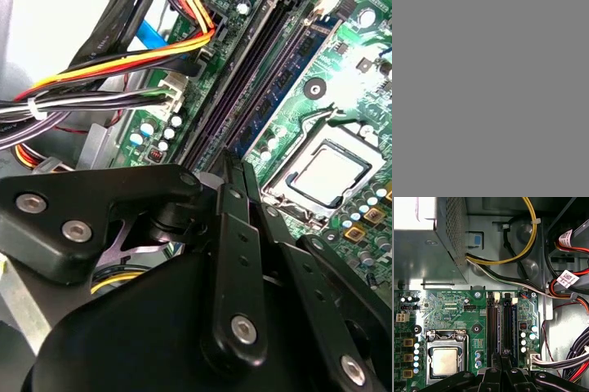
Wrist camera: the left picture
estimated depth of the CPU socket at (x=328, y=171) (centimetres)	19.1
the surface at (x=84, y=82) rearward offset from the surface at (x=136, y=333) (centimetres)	7.2
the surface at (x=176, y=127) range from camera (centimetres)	18.5
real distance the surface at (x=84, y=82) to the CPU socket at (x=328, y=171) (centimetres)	14.2
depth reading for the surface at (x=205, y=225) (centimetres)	11.5
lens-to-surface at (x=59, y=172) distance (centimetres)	9.0
